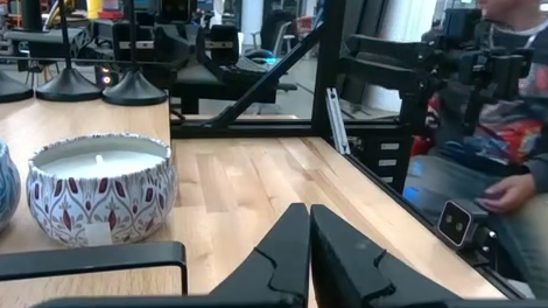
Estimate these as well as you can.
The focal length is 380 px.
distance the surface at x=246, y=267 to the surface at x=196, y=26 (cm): 54.9
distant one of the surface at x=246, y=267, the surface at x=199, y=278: surface at x=199, y=278
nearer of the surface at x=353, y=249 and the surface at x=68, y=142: surface at x=353, y=249
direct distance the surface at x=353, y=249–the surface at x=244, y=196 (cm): 38.4
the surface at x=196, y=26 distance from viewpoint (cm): 56.3
